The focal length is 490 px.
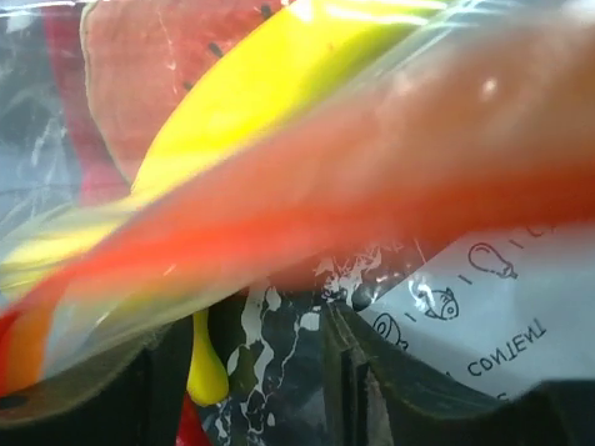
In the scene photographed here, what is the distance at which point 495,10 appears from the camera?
0.120 m

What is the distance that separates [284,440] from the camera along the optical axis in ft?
0.542

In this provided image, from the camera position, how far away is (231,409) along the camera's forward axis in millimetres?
183

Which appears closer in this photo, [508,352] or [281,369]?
[508,352]

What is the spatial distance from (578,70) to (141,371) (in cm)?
11.1

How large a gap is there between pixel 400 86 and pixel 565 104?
0.125 ft

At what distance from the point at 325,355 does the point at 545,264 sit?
0.198ft

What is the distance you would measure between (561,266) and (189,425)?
127 millimetres

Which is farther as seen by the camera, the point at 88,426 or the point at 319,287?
the point at 319,287

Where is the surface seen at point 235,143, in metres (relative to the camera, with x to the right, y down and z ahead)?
(-0.017, -0.022, 0.138)

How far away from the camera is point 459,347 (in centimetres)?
12.8

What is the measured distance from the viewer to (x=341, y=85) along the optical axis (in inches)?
5.21

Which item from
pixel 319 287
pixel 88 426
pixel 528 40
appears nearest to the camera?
pixel 88 426

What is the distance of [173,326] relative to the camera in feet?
0.393

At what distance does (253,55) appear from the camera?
0.449ft

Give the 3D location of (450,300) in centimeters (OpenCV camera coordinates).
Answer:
(4.1, 2.1, 13.1)

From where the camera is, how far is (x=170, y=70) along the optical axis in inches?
7.02

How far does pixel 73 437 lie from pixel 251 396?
0.407 feet

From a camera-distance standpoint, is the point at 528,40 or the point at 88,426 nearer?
the point at 88,426

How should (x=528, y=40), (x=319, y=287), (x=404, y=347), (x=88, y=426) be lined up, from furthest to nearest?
1. (x=319, y=287)
2. (x=404, y=347)
3. (x=528, y=40)
4. (x=88, y=426)

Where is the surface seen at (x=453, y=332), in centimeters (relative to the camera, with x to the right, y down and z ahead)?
(4.1, 2.9, 13.0)

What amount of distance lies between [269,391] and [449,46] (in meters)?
0.123

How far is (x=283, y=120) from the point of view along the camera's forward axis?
13.3 cm
